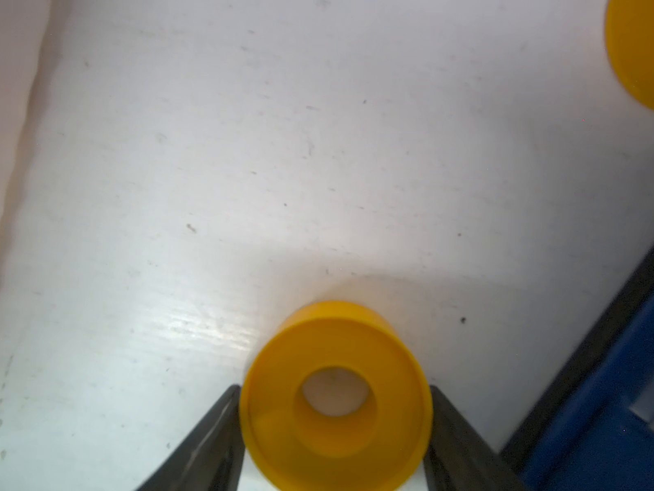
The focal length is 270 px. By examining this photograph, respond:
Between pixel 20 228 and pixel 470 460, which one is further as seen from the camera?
pixel 20 228

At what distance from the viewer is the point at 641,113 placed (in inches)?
3.52

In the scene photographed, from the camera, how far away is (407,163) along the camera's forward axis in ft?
0.303

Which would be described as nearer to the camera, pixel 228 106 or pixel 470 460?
pixel 470 460

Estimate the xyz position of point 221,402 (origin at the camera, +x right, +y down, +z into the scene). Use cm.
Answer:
(-3.2, 4.4, 8.3)

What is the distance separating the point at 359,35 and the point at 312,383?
111mm

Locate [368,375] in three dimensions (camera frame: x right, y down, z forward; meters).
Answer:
(0.013, 0.036, 0.083)

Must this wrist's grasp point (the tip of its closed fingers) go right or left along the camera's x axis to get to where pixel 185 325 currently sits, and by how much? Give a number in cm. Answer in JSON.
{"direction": "left", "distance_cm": 5.2}

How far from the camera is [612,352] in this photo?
88 millimetres

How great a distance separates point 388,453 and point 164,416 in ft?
0.268

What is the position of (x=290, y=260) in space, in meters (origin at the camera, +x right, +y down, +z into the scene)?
(-0.013, 0.005, 0.096)

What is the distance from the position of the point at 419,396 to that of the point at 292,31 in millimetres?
114

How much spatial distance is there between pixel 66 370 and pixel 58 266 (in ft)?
0.120

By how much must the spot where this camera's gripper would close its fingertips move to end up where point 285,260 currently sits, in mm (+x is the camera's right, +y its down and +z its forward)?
(-15, -45, 0)

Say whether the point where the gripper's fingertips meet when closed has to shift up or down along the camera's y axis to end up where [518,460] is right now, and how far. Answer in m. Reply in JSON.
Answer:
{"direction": "down", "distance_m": 0.019}

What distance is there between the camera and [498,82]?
9.0cm

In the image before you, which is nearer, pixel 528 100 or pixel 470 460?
pixel 470 460

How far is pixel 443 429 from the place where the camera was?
7.7 cm

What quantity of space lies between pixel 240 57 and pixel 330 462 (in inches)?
4.86

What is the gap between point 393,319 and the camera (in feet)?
0.319

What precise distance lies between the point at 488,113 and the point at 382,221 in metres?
0.048

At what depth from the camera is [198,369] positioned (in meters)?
0.101

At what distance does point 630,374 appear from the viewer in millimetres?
86

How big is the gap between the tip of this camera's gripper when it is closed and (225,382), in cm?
3.9

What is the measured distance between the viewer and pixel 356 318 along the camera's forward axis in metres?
0.082
